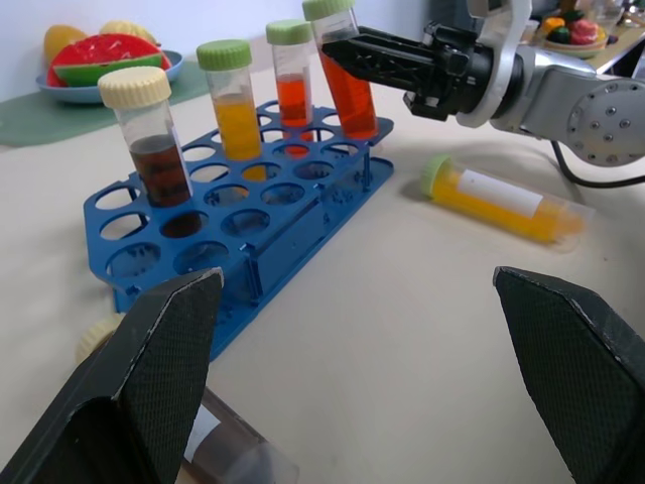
**distance pixel (401,283) and the green-capped red tube at (291,81)
I need it in cm. Round it. Spell it out.**
Eighteen centimetres.

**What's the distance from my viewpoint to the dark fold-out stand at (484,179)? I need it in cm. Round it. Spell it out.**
Dark fold-out stand not visible.

**how far between pixel (279,23) and pixel (316,131)
I need it in cm. Round it. Spell it out.**
Nine centimetres.

